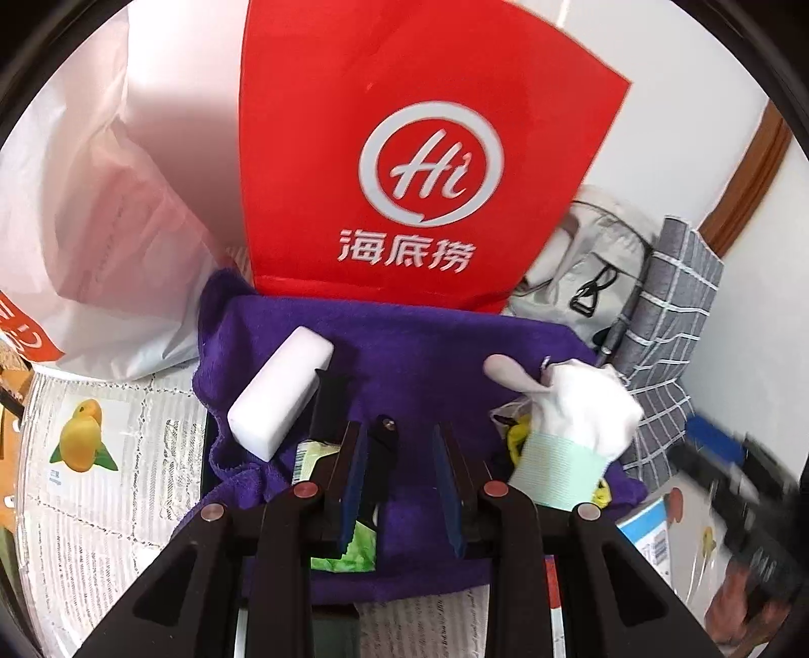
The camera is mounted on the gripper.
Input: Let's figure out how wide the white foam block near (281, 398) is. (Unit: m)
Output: 0.035 m
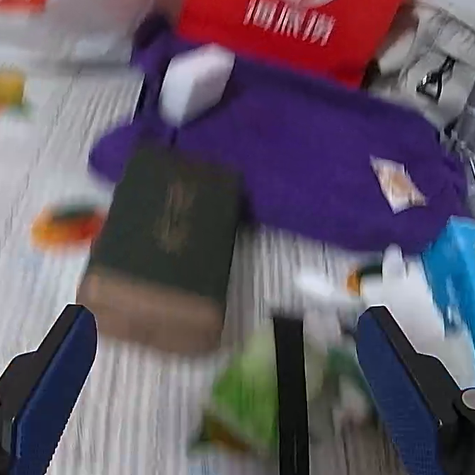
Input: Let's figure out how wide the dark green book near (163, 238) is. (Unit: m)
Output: 0.076 m
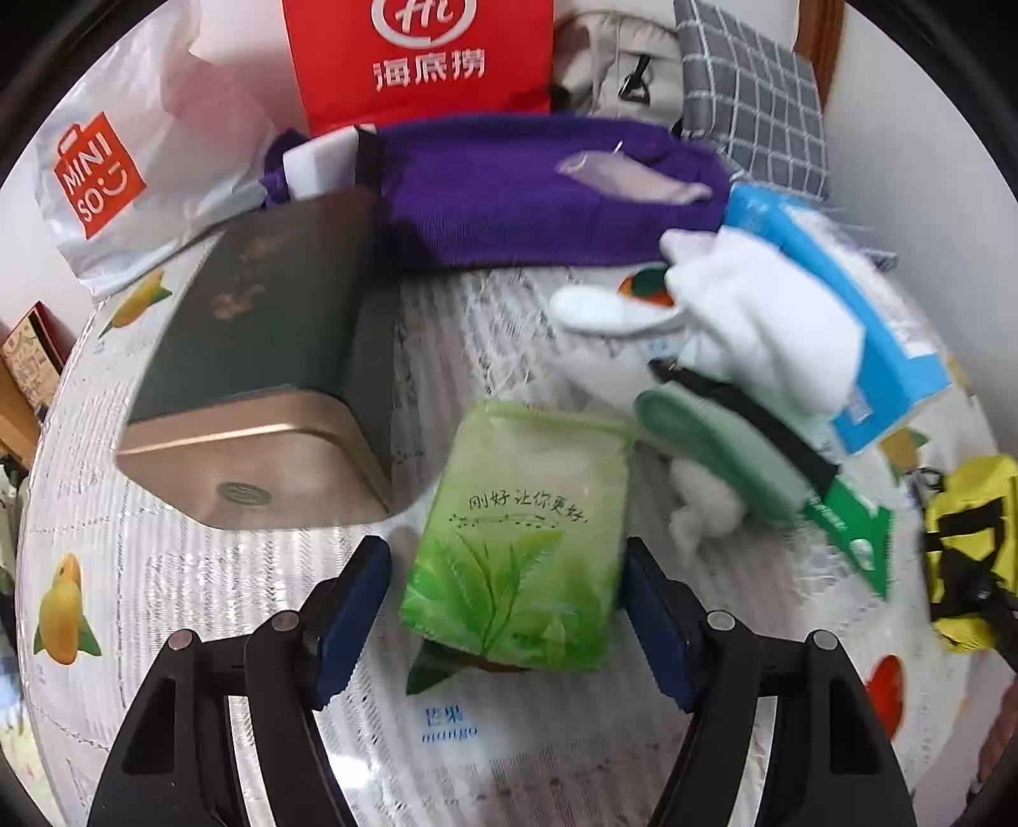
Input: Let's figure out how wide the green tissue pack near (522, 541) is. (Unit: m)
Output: 0.053 m
